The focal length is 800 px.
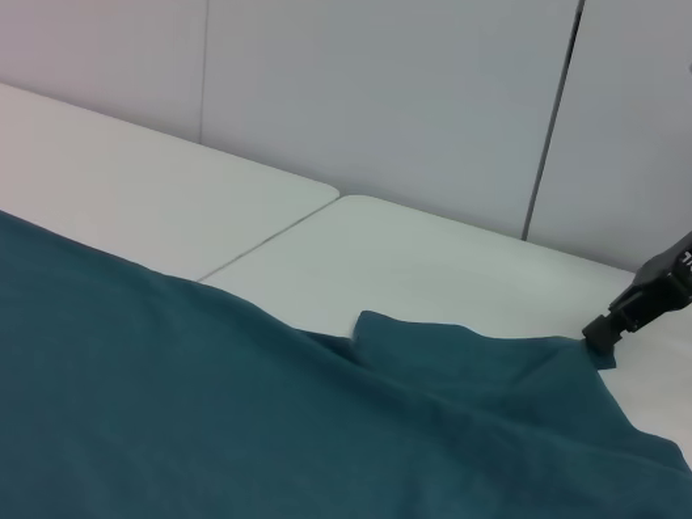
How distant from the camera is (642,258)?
76.6 cm

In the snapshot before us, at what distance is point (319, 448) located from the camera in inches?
17.36

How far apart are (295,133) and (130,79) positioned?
21.9 centimetres

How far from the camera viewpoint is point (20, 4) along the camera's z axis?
38.05 inches

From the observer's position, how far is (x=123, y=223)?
0.689 meters

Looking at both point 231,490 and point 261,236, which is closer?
point 231,490

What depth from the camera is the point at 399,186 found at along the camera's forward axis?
847mm

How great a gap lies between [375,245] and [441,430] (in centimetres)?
29.0

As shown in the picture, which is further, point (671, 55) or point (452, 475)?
point (671, 55)

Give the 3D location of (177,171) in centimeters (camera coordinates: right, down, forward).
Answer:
(-17.4, -9.2, 82.9)

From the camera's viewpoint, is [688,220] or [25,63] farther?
[25,63]

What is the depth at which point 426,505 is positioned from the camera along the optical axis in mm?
411

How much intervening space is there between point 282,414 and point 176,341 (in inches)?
3.90

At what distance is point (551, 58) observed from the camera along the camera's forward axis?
0.739 meters

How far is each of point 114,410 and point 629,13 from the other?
542 mm

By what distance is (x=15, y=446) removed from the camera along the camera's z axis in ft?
1.355

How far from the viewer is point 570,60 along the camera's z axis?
73.3 cm

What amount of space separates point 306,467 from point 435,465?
0.235 feet

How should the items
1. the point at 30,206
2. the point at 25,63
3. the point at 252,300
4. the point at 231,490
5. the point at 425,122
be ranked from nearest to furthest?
the point at 231,490, the point at 252,300, the point at 30,206, the point at 425,122, the point at 25,63

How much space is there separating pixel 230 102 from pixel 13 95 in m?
0.282

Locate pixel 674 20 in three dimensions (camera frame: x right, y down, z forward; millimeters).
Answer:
(282, -206, 686)

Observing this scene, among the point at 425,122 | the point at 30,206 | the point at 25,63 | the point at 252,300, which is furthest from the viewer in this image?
the point at 25,63

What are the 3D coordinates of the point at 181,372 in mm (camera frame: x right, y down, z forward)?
(-100, 69, 491)
